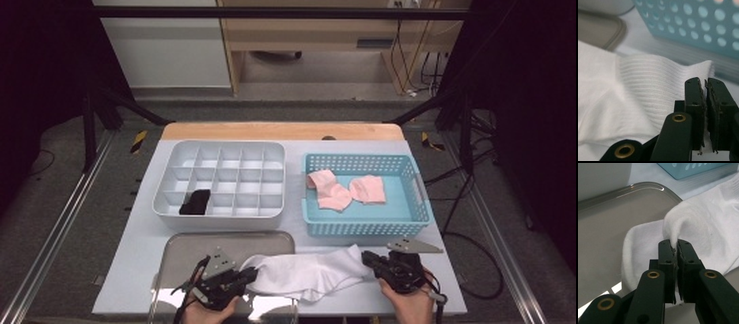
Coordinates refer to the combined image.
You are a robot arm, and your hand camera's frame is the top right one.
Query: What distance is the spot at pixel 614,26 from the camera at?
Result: roughly 25.9 centimeters
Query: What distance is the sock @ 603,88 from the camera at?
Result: roughly 17.5 centimeters
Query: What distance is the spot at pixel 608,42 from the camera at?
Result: roughly 23.8 centimeters
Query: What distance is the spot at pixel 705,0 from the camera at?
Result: roughly 12.1 centimeters
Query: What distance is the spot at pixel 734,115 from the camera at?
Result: roughly 6.8 centimeters
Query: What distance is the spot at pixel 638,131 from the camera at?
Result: roughly 12.7 centimeters
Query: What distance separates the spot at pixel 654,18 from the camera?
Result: roughly 18.4 centimeters
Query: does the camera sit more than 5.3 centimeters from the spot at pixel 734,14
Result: yes
